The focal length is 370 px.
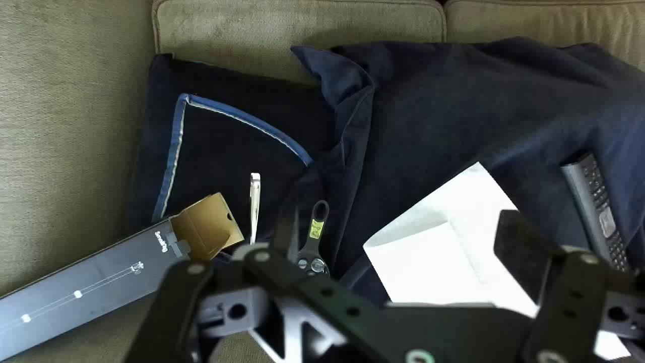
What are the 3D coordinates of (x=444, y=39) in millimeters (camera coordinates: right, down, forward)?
(205, -246, 634)

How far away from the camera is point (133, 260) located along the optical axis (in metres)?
0.531

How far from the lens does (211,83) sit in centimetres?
64.1

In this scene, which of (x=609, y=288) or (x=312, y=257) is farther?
(x=312, y=257)

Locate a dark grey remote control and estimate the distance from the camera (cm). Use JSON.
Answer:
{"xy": [597, 212], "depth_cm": 46.8}

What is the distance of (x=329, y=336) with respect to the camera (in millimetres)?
82

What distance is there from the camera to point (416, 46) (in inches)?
23.47

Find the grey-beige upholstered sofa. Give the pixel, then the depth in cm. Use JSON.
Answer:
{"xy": [76, 101], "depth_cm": 61.2}

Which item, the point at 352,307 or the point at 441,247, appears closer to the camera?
the point at 352,307

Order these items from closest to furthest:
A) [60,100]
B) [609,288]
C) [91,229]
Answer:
[609,288]
[60,100]
[91,229]

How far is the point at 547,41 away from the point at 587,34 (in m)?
0.055

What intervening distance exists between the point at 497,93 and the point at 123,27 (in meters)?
0.647

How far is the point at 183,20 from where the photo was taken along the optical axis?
70.0cm

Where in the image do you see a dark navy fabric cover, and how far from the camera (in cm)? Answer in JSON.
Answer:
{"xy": [453, 111], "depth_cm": 54.7}

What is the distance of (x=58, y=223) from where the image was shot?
61.8 cm

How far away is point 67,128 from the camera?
607 millimetres

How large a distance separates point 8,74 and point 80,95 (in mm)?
92

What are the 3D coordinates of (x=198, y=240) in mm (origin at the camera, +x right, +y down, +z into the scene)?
(-190, 87, 555)

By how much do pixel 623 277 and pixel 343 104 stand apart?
525 mm

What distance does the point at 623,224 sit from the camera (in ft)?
1.591
